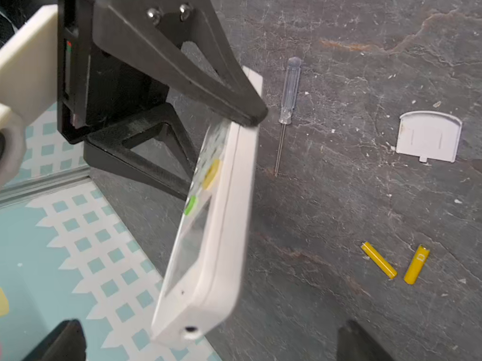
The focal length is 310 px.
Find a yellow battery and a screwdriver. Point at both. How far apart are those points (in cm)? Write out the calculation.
Yellow battery: pixel (423, 252), depth ≈ 32.0 cm
Screwdriver: pixel (292, 82), depth ≈ 38.0 cm
Difference across the image ≈ 21.2 cm
Depth difference = 38.0 − 32.0 = 6.0 cm
Total distance = √(difference across the image² + depth difference²) = √(21.2² + 6.0²) = 22.0 cm
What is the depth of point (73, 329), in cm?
8.6
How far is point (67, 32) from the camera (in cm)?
14.7
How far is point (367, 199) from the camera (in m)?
0.356
